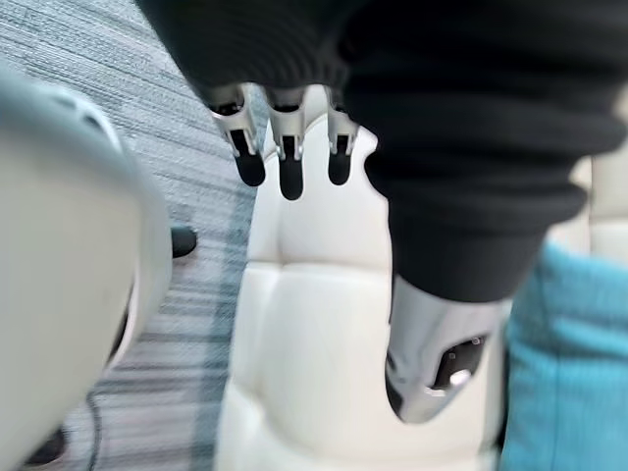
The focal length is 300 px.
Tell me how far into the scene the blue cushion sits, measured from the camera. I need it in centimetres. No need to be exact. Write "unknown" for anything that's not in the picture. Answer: approximately 30 cm
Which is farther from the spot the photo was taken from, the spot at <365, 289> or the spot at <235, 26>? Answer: the spot at <365, 289>
